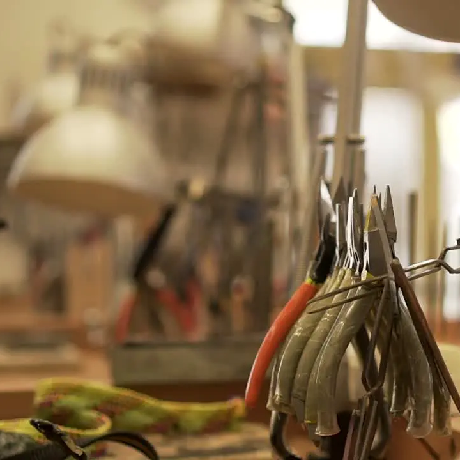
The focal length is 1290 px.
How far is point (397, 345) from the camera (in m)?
0.694
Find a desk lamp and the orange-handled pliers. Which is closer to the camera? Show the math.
Desk lamp: pixel (94, 149), depth ≈ 130.7 cm
Orange-handled pliers: pixel (292, 313), depth ≈ 72.3 cm
Compare the depths: 72.3 < 130.7
Closer to the camera: orange-handled pliers
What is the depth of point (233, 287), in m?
1.325
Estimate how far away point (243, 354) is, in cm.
107.7
